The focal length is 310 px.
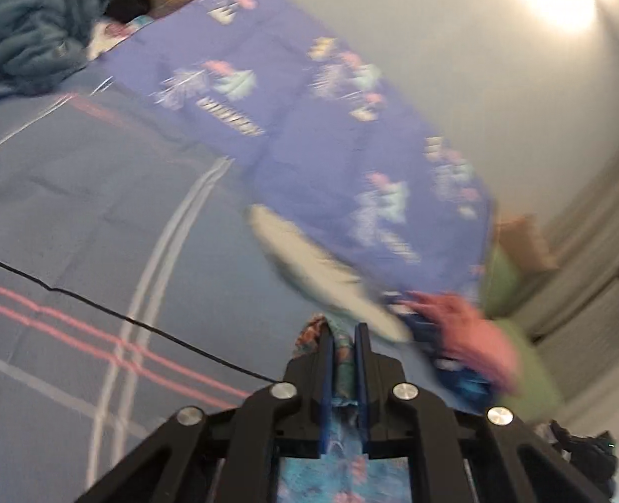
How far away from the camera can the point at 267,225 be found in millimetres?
579

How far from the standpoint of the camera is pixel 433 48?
1019 millimetres

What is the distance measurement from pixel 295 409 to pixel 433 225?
43.02 inches

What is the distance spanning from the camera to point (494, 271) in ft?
4.20

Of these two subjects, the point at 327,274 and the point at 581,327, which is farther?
the point at 581,327

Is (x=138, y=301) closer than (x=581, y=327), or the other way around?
(x=138, y=301)

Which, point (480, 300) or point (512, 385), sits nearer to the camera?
point (512, 385)

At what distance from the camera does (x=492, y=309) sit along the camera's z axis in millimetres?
1410

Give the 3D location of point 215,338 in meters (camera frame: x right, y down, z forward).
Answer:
(-0.076, 0.069, 0.230)

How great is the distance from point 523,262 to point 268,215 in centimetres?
139.0

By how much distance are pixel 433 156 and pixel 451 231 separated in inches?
12.40

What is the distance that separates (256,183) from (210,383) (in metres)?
0.51

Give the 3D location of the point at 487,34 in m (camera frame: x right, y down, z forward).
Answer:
(0.768, -0.994, 0.954)

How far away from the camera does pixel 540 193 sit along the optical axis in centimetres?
135.2

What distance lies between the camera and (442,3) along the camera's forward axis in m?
0.90

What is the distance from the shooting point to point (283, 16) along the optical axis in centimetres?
86.4

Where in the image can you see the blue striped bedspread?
[67, 216]

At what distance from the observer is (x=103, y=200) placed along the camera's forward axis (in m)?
0.26
